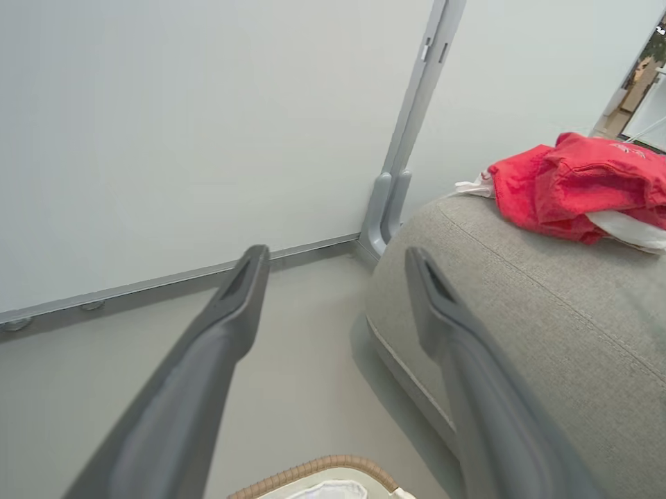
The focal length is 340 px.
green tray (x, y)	not in frame
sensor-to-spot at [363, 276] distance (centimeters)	81.7
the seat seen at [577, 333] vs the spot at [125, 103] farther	spot at [125, 103]
